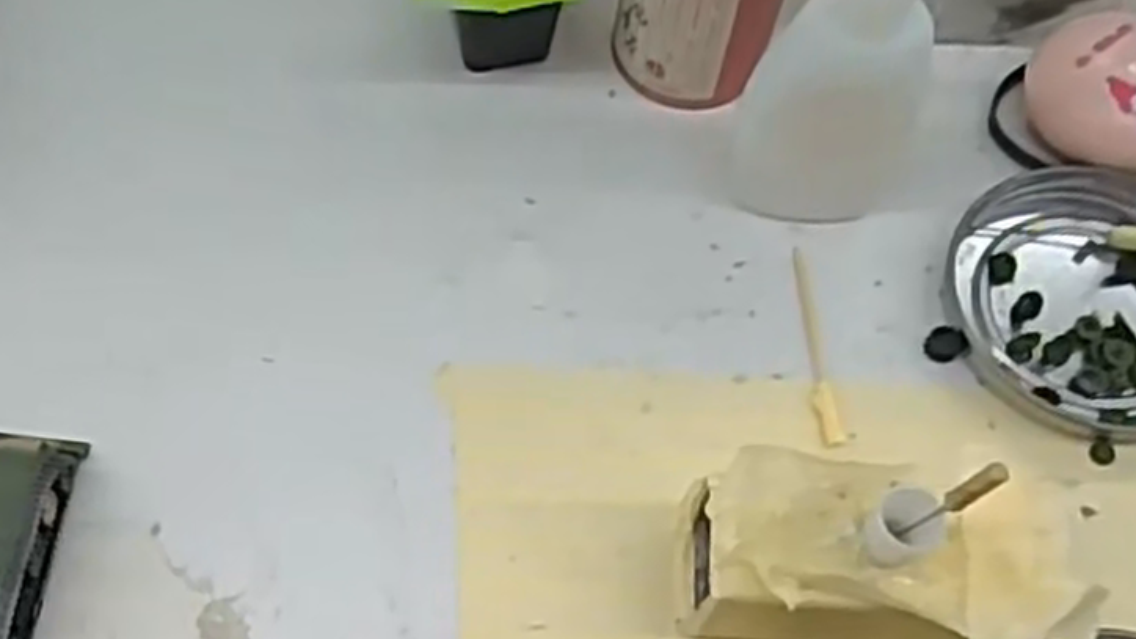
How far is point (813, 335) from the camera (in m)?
0.311
